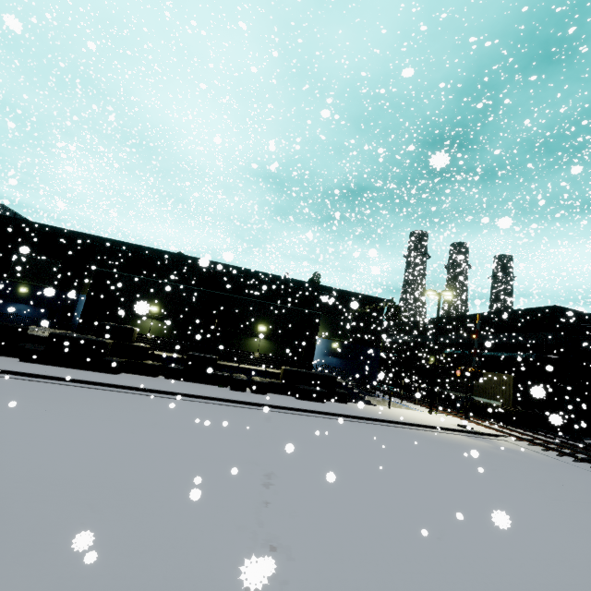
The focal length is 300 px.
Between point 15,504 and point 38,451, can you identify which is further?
point 38,451

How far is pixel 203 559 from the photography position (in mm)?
4523

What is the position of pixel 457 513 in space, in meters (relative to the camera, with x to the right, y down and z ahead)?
(3.52, 4.74, 6.42)

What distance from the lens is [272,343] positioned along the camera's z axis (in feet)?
76.5

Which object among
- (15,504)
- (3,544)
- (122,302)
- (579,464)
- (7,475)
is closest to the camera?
(3,544)

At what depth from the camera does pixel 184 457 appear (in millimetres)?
8078

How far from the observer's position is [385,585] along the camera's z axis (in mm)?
4602

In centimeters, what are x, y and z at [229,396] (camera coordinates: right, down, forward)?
(-368, 564, 1648)

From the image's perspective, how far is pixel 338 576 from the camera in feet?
15.2

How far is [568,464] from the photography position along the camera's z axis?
1527 centimetres

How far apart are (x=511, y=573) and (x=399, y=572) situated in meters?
2.32

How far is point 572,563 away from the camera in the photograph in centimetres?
612

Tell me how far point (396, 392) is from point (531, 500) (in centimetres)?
2774

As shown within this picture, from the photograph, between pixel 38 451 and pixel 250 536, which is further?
pixel 38 451

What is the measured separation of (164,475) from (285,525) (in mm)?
3115

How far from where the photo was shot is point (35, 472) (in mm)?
6129

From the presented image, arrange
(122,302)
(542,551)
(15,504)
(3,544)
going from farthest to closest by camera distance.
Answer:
(122,302)
(542,551)
(15,504)
(3,544)

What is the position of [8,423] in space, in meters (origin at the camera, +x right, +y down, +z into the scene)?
(-8.13, 3.63, 8.38)

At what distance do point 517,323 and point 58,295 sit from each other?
44.8 m

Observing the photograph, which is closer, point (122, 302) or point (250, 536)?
point (250, 536)

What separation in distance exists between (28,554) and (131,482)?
7.69 ft

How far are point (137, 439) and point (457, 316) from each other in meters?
38.6

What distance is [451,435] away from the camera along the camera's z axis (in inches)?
691
